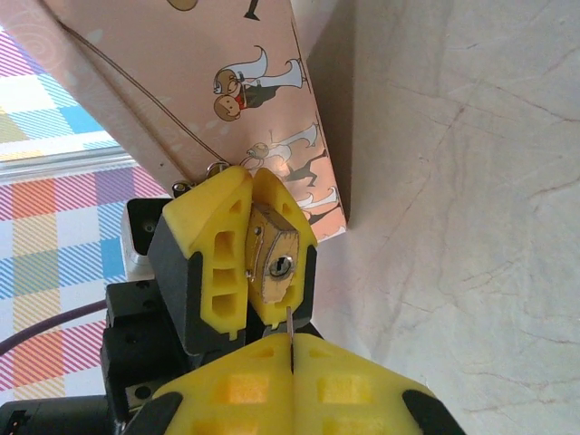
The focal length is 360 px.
**So how far away from us is the padlock @ 273,258 in this picture in millimeters? Just the number.**
133

**So how far away from us is the spot at pixel 401,365 in this picture in millimeters? Just the number.**
235

**So how far away from us is the spot at pixel 80,290 in this picture in millimeters? Just the number.**
747

**So how far away from us is the spot at pixel 286,195 in this picture in millimeters? Just the number.**
146

**So how far away from us is the spot at pixel 172,369 in this picture in millimeters? Just the number.**
151

**So how far away from us is the spot at pixel 532,349 in this picture in millimeters? Just the number.**
132

**How far away does the spot at pixel 56,26 sit from the point where this was shot in millimeters? Just the number.**
98

**Distance of the spot at pixel 349,384 from the lens in millimeters? Just the number.**
70

